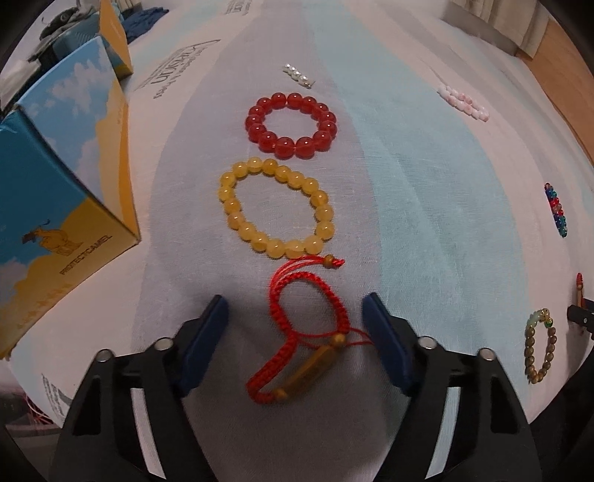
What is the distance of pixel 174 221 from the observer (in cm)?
12.7

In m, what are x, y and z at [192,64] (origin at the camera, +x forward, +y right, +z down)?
(0.232, -0.150, -0.262)

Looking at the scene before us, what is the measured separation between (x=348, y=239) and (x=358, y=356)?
6.3 cm

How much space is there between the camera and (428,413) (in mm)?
41

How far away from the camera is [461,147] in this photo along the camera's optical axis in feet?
0.524

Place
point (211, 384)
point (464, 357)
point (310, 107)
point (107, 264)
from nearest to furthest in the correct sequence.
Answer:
1. point (464, 357)
2. point (211, 384)
3. point (107, 264)
4. point (310, 107)

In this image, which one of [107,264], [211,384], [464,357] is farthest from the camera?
[107,264]

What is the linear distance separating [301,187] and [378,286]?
0.072m

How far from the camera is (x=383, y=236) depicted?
12.5cm

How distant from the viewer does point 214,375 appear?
0.096 m

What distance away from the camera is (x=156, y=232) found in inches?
4.90

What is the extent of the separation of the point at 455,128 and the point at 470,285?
165 mm

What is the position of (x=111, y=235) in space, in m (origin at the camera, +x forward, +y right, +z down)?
(0.104, -0.109, -0.005)

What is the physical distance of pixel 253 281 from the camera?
0.114m

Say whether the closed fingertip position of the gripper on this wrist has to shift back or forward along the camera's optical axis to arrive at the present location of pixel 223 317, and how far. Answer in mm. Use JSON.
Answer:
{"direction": "back", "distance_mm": 30}

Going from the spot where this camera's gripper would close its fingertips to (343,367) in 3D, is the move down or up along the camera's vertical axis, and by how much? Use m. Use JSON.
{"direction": "down", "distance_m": 0.026}

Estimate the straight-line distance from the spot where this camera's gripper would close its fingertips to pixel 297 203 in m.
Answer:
0.058

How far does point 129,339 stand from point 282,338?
91mm

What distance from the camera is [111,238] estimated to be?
105mm

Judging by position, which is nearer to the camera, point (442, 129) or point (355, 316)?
point (355, 316)

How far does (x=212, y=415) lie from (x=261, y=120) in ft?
0.655

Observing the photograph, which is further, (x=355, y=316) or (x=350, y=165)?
(x=350, y=165)

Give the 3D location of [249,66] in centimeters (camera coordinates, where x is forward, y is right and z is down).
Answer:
(21.3, -5.6, -21.7)

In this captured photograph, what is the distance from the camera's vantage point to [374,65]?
0.735 ft

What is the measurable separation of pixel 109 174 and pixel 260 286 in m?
0.122

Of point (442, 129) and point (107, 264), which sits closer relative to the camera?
point (107, 264)

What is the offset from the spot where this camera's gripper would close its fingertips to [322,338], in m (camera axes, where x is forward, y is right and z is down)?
(-0.027, 0.014, 0.011)
